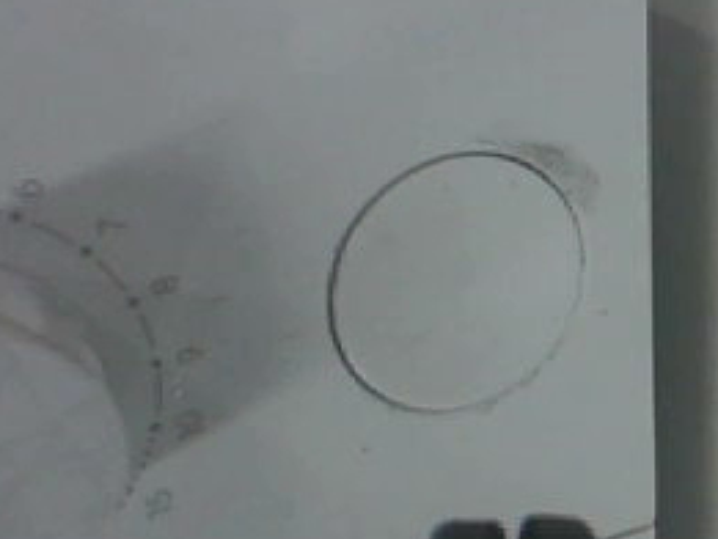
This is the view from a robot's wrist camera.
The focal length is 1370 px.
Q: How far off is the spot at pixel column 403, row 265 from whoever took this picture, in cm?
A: Close to 17.1 cm.
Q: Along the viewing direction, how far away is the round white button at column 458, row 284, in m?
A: 0.175 m.
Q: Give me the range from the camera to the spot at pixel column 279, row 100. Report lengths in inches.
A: It's 6.3 in away.
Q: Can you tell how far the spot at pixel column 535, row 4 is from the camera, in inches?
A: I'd estimate 6.5 in.
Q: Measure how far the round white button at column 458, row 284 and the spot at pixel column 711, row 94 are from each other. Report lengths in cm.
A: It's about 5.0 cm.
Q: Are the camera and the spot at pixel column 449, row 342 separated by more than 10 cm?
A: yes
